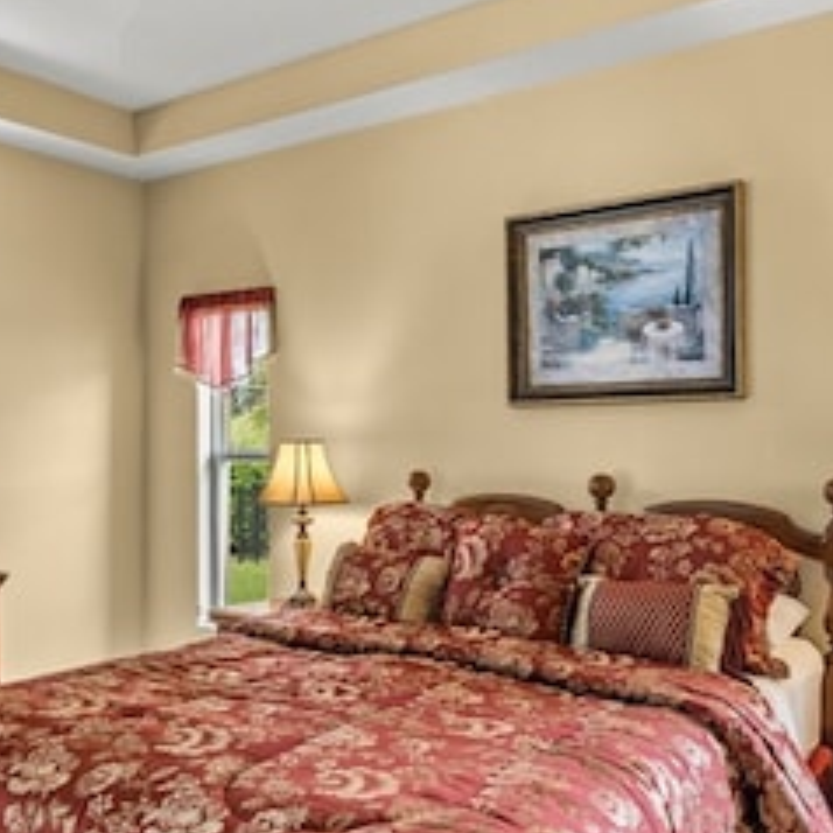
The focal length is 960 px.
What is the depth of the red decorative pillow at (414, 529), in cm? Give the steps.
Endpoints: (365, 523), (451, 537)
True size ≈ 32.7 cm
Apparent size = √((451 − 365)² + (537 − 523)²) = 87 px
Depth = focal length × true size ÷ apparent size = 960 × 32.7 ÷ 87 = 360.8 cm
